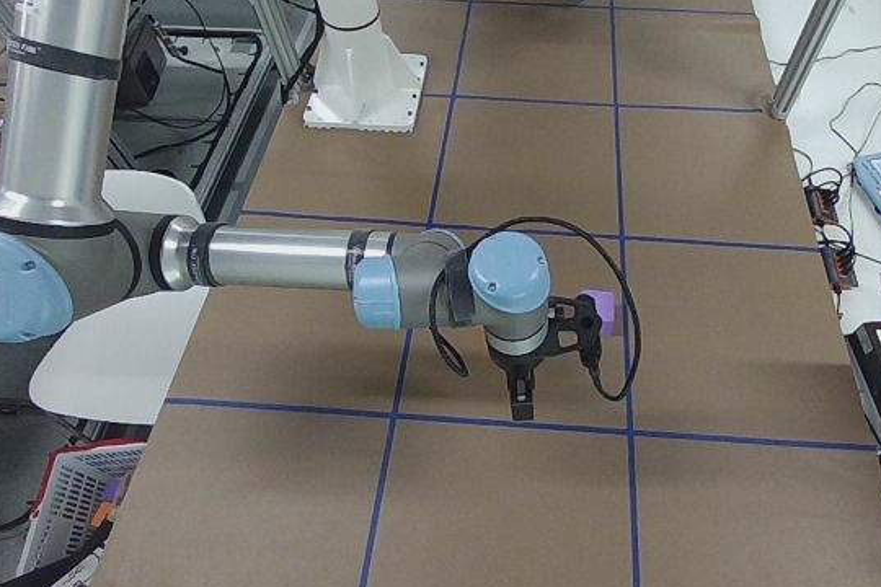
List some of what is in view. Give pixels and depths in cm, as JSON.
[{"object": "white laundry basket", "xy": [82, 485], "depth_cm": 165.7}]
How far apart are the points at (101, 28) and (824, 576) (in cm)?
113.2
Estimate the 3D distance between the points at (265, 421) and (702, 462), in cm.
72.6
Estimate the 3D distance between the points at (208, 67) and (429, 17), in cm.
144.4
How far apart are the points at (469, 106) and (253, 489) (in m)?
0.931
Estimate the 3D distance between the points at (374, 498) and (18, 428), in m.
1.439
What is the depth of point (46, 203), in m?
0.575
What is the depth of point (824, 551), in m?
0.902
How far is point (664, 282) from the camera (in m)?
1.171
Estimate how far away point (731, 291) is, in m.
1.159
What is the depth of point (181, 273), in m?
0.721
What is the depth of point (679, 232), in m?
1.241
